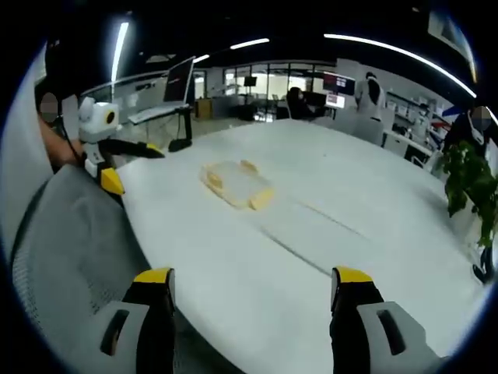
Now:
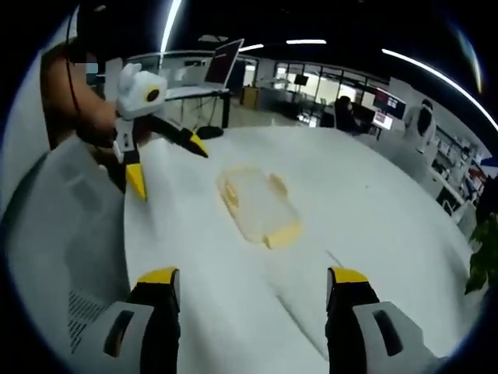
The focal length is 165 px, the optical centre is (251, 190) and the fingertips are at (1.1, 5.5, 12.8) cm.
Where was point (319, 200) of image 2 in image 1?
[286, 171]
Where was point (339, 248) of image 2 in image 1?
[312, 200]
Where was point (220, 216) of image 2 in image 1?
[208, 198]
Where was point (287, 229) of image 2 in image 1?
[264, 194]
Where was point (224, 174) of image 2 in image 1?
[204, 169]
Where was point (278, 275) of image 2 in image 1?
[267, 225]
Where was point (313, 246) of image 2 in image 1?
[289, 202]
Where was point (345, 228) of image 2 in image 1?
[313, 187]
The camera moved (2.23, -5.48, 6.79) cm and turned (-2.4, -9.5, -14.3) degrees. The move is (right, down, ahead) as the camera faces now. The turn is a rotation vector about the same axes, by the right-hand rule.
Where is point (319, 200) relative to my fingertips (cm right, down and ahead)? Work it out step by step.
Same point in image 1: (286, 171)
Lens distortion: small
With the camera's turn undone = (286, 171) rotated by (2.4, 9.5, 14.3) degrees = (321, 176)
Disparity in y = 176 − 200 = -24 px
Pixels from centre = 176 − 190 = -14 px
Depth = (focal length × move down − pixels from centre × move ahead) ÷ disparity = (165 × (-5.48) − (-14) × 6.79) ÷ (-24) = (-904.2 − (-95.06)) ÷ (-24) = -809.14 ÷ (-24) = 33.7 cm
Right of the camera ≈ 14.8 cm
Down from the camera ≈ 2.2 cm
Offset = (right, down, depth) − fingertips = (14.8, 2.2, 33.7) − (1.1, 5.5, 12.8) = (13.7, -3.3, 20.9) cm
Between the fingers? no
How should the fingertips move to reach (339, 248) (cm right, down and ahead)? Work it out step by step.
Same point in image 1: (312, 200)
Lens distortion: too large to triangulate
Estimated depth ≈ 23.7 cm
Right of the camera ≈ 14.9 cm
Down from the camera ≈ 9.7 cm
Offset = (right, down, depth) − fingertips = (14.9, 9.7, 23.7) − (1.1, 5.5, 12.8) = (13.8, 4.2, 10.9) cm
Between the fingers? no
